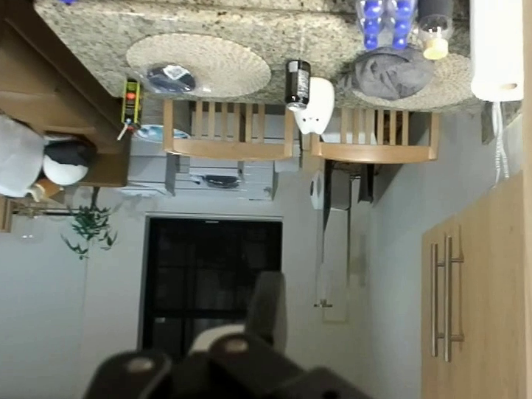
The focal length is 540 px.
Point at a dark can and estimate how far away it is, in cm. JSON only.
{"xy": [298, 84], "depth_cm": 138.6}
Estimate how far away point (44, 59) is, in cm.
295.2
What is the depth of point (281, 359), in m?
0.111
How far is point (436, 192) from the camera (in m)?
2.354
